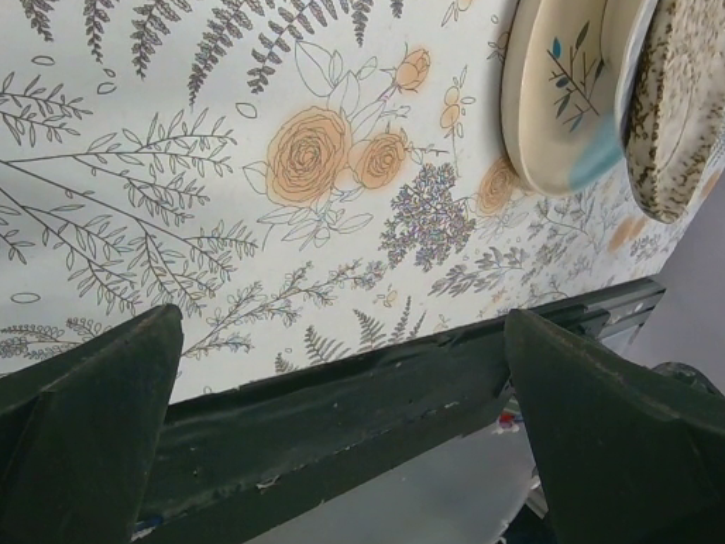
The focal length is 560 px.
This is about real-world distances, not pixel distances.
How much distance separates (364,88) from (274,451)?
20.6cm

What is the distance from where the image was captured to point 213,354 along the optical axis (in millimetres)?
234

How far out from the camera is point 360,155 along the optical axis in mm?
228

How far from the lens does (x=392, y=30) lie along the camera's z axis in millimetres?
203

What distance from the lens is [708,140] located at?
325 mm

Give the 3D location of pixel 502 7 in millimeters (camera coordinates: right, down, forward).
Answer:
(61, -115, 237)

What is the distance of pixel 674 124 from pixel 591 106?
46 millimetres

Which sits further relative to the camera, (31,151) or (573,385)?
(31,151)

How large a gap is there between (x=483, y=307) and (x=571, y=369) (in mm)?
294

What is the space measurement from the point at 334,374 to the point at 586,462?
224 mm

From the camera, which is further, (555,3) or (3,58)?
(555,3)

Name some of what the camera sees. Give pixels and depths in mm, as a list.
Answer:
- cream floral plate [556, 62]: 274 mm

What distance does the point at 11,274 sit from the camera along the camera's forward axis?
0.514 ft

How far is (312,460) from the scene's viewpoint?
34.7cm

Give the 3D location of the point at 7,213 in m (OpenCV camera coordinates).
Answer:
(-0.097, -0.016, 0.147)

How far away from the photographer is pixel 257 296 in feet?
0.76

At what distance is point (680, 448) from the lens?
2.87 inches

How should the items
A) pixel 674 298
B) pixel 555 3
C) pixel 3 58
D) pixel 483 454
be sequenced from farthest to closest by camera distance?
pixel 674 298
pixel 483 454
pixel 555 3
pixel 3 58
